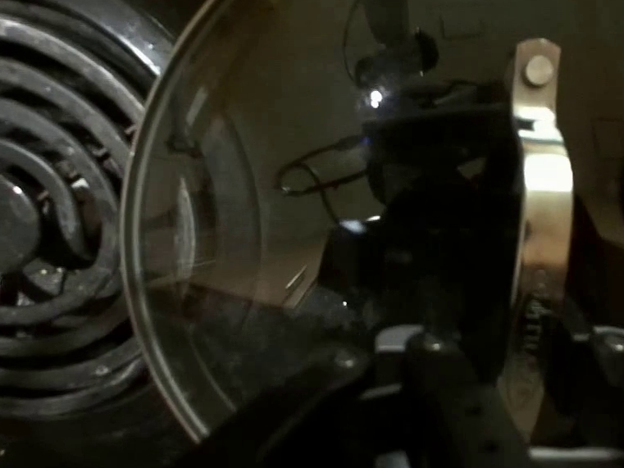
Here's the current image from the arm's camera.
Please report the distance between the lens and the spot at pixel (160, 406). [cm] 24.9 centimetres.
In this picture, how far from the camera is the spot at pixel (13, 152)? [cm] 21.9 centimetres.
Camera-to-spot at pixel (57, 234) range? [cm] 22.7 centimetres.
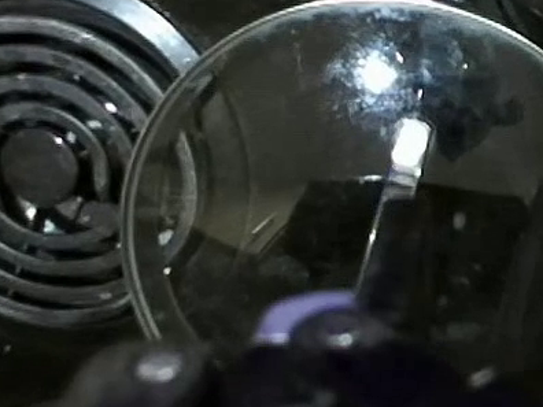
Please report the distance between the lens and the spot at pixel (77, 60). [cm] 46.8 centimetres.
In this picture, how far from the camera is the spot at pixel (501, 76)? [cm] 40.6 centimetres.
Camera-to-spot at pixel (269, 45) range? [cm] 42.9 centimetres.
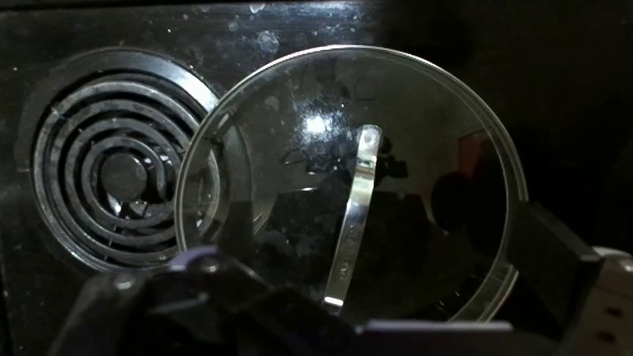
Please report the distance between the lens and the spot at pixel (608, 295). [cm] 10.2 centimetres.
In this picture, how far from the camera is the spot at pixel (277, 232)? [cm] 35.2 centimetres.
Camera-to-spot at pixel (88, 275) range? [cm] 37.2 centimetres.
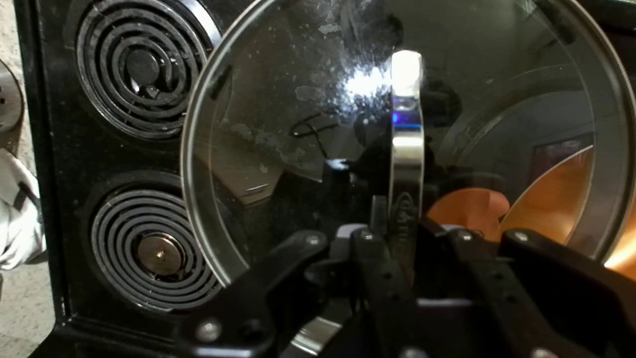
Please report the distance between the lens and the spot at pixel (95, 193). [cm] 46.0 centimetres.
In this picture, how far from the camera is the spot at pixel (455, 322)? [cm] 8.8 centimetres.
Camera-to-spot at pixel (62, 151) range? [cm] 44.4 centimetres.
